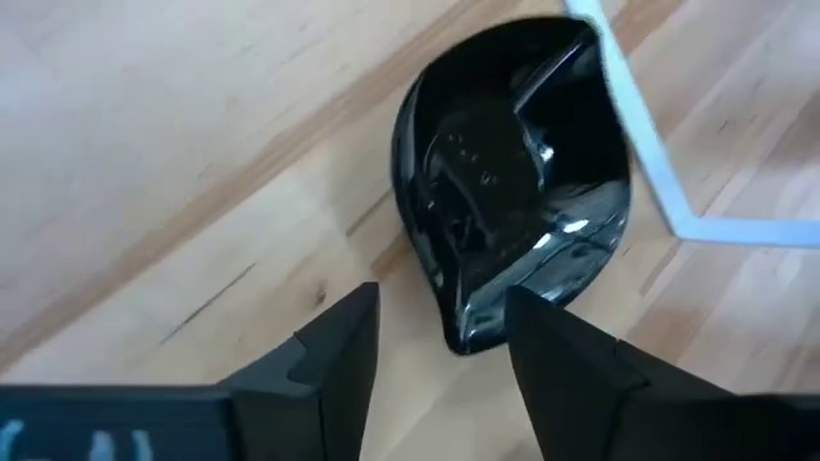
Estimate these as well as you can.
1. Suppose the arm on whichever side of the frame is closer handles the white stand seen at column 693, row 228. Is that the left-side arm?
no
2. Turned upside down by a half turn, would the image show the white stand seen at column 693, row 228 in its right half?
no
